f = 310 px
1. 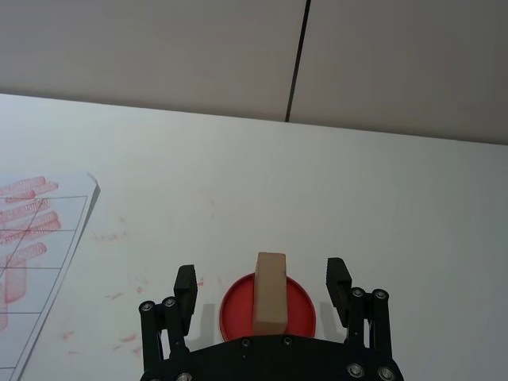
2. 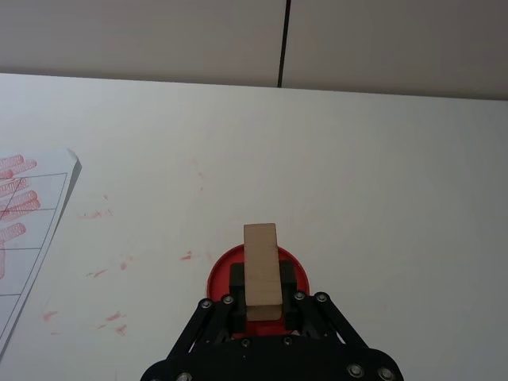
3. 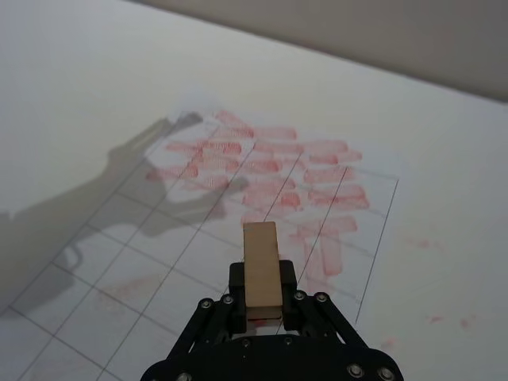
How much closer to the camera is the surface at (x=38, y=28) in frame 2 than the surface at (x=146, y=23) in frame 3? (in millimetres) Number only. 62
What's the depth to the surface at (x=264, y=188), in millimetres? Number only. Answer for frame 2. 256
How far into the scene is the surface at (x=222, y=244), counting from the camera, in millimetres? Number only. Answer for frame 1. 254
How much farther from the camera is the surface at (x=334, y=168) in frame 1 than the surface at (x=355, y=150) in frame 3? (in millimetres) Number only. 52
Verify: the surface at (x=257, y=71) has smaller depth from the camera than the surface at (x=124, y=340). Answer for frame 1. no
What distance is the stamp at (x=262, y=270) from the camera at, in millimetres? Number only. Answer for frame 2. 158
